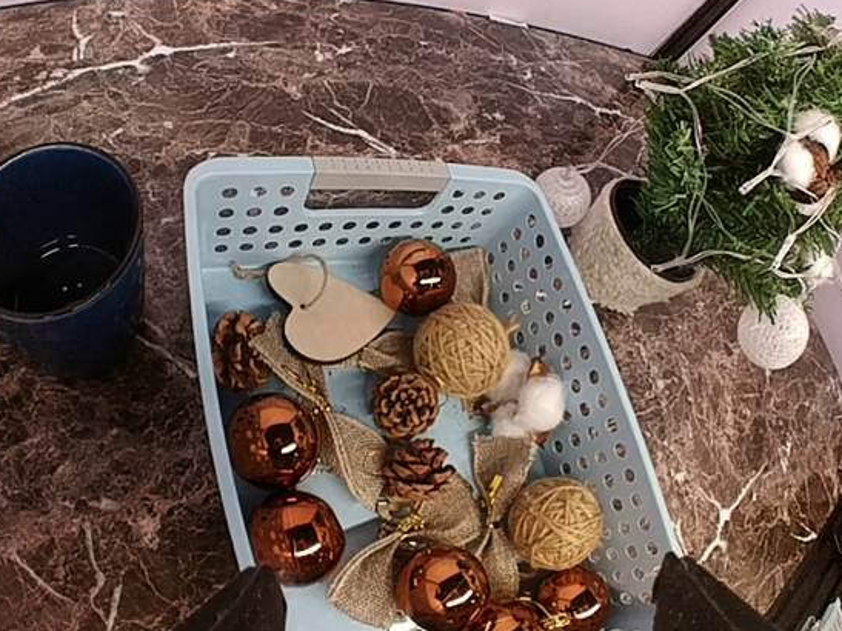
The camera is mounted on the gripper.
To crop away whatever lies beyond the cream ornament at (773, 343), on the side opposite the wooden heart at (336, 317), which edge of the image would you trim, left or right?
right
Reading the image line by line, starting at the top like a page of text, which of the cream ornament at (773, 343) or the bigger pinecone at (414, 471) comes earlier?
the cream ornament
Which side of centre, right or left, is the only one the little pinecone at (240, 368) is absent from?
right
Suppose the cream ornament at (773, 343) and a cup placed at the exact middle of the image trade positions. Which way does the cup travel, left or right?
right
